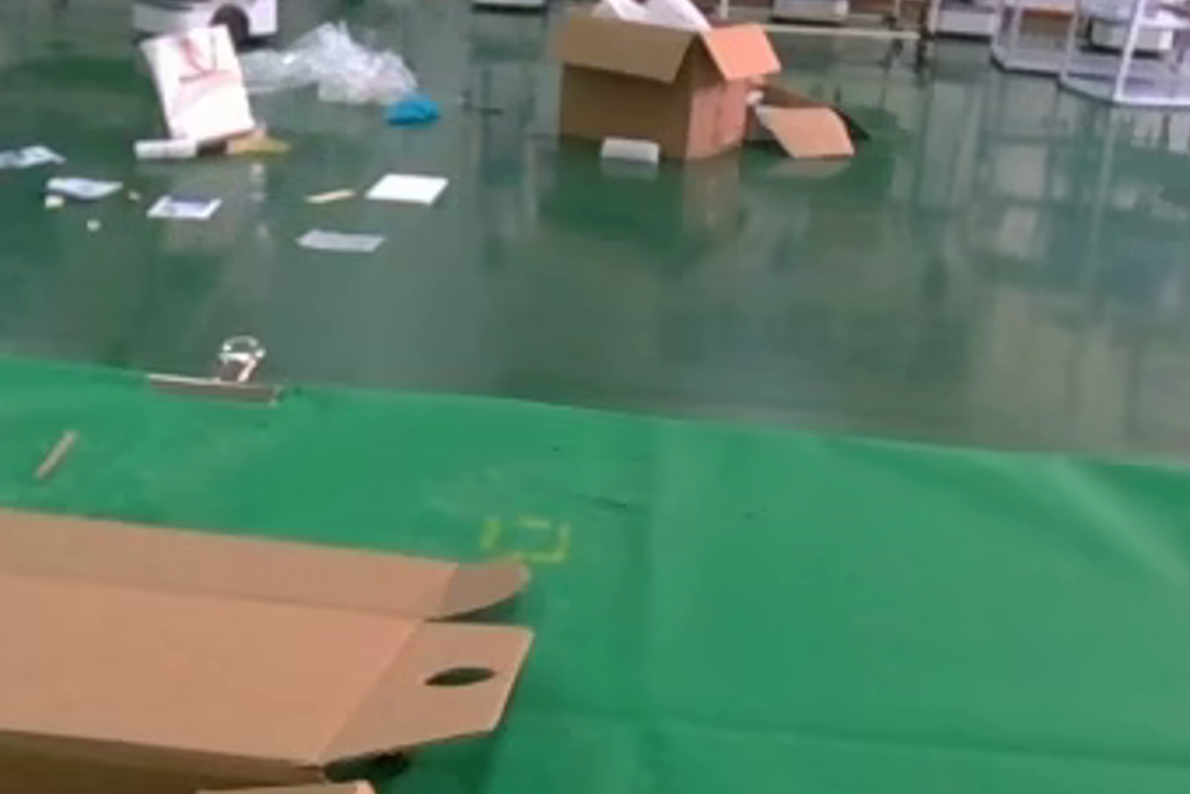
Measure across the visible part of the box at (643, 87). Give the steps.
Actual size ≈ 56.7 cm
Edges: (562, 82), (747, 95)
Size in pixels = √((747 - 562)² + (95 - 82)²) = 185 px
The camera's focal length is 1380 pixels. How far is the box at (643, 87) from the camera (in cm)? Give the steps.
Distance from the camera = focal length · actual size / size in pixels = 1380 · 56.7 / 185 = 423.0 cm
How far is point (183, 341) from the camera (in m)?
2.75
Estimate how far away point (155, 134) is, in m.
3.98
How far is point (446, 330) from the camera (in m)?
2.90
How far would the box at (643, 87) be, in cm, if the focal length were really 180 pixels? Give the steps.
Distance from the camera = focal length · actual size / size in pixels = 180 · 56.7 / 185 = 55.2 cm
